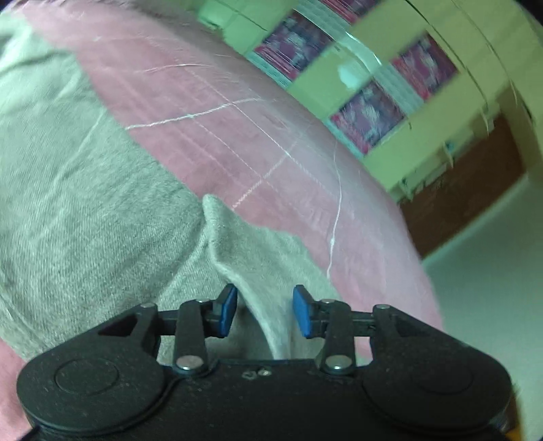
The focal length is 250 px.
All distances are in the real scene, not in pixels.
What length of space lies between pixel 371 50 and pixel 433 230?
2012 mm

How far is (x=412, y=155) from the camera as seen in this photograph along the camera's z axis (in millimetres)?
1713

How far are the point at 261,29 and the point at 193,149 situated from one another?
1.797 m

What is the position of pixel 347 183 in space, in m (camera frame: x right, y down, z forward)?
(0.231, -0.138, 0.691)

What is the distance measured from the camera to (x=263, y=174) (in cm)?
35.3

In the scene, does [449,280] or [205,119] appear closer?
[205,119]

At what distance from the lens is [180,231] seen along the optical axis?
0.177 m

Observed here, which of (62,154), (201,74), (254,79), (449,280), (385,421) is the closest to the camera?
(385,421)

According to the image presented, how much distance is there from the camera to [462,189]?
82.28 inches

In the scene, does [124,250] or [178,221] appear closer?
[124,250]

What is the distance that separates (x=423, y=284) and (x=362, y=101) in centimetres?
146.1

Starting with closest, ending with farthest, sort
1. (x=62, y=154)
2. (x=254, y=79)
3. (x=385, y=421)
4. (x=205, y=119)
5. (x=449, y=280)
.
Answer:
(x=385, y=421) → (x=62, y=154) → (x=205, y=119) → (x=254, y=79) → (x=449, y=280)

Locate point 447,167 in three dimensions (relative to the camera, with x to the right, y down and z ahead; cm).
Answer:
(181.1, -64.4, 202.0)

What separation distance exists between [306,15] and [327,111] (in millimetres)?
773

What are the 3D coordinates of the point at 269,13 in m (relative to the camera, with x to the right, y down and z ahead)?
(0.023, -1.588, 1.337)

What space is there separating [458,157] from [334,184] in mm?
2306

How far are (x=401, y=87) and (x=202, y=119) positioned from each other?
1.796 metres

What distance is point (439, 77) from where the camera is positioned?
51.83 inches

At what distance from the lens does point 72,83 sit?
0.554ft

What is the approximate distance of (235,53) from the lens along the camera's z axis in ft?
3.171

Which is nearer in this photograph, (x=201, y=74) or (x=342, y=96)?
(x=201, y=74)

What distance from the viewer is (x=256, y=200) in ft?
0.976

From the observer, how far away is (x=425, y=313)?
0.513 metres
